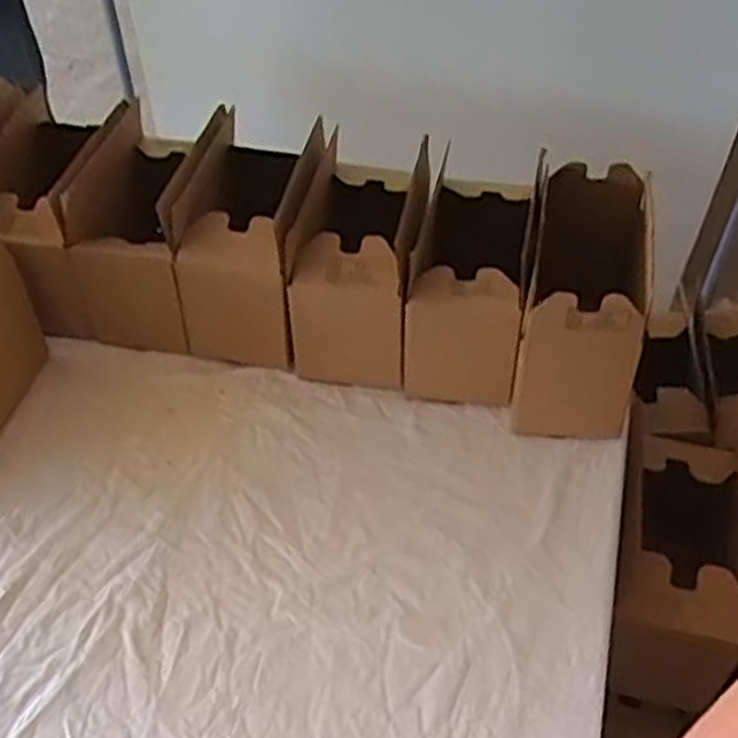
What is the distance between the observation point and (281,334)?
86.1 cm

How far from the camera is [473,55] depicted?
930mm

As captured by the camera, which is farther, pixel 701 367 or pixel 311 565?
pixel 701 367

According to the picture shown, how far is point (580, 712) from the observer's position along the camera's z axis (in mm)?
646

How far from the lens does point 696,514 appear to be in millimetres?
1011

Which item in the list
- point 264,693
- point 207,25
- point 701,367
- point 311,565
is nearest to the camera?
point 264,693

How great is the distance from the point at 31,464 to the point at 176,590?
0.211m

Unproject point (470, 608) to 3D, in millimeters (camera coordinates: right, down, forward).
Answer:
(83, 198, 707)

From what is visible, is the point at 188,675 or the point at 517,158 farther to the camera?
the point at 517,158

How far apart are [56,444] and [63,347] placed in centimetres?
12.7

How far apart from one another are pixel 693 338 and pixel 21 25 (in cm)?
142.9

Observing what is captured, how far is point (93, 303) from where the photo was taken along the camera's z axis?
0.889m

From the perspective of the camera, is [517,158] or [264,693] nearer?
[264,693]

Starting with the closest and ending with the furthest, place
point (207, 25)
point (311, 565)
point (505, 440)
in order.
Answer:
point (311, 565)
point (505, 440)
point (207, 25)

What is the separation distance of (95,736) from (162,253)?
0.431 metres

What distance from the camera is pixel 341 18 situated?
100.7 cm

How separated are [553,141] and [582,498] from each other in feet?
1.589

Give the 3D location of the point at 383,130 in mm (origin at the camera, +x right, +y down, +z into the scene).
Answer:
(20, -329, 1178)

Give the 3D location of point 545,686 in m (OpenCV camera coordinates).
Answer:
(0.136, 0.245, 0.662)

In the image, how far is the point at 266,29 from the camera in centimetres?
111.6

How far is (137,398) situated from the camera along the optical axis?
2.865 ft

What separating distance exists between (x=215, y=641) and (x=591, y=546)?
0.325 meters

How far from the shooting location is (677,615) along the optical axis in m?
0.796
